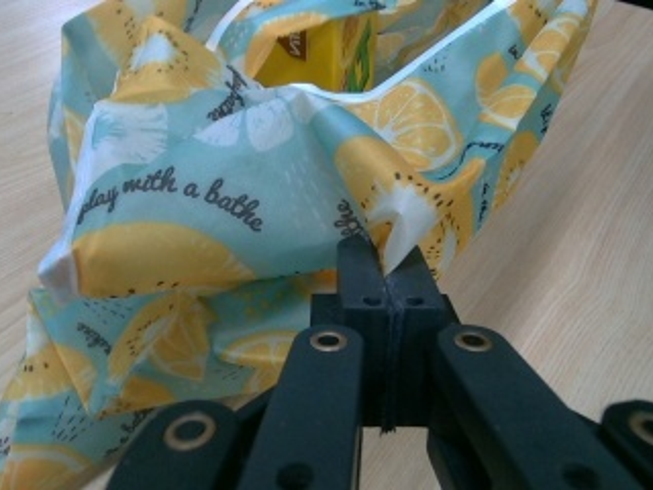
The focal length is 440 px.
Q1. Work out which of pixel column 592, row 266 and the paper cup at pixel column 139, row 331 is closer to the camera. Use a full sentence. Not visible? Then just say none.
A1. none

Q2. Straight-line distance, the bag at pixel column 233, row 227 to pixel column 607, row 152? Round it. Use a full sentence. Not visible? Then just say none.
A2. Going straight from the bag at pixel column 233, row 227 to pixel column 607, row 152 covers 11 inches.

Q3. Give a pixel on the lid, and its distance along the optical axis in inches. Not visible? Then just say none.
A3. none

